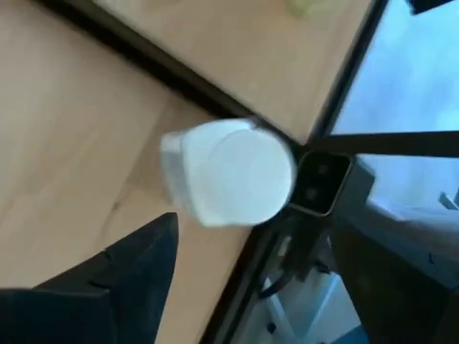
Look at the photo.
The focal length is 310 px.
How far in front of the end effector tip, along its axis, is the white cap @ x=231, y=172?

About 3 centimetres.

